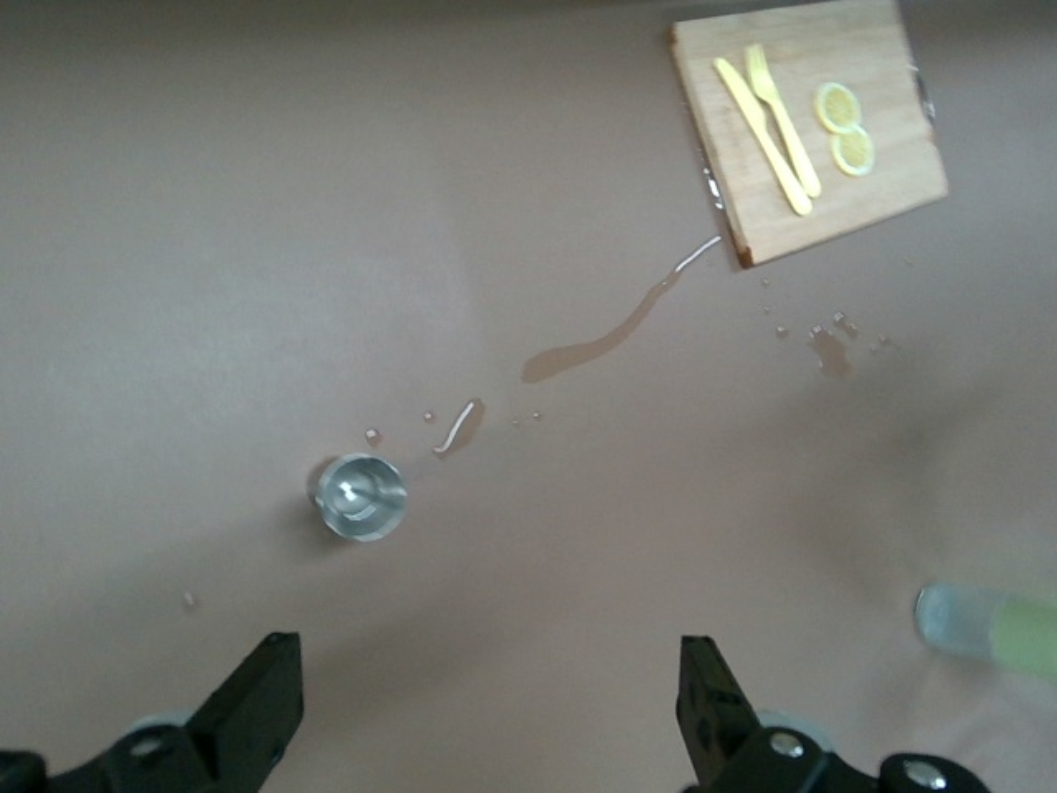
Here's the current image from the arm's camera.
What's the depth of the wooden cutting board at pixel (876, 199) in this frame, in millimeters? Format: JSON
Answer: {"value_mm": 689}
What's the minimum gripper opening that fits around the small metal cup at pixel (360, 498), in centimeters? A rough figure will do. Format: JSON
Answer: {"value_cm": 6}
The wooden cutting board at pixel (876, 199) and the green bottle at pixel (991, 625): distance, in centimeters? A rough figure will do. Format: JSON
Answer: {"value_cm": 46}
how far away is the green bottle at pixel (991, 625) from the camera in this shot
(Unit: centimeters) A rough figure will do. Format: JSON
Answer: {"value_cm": 64}
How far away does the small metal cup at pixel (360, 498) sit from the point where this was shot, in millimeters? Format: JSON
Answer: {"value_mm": 449}
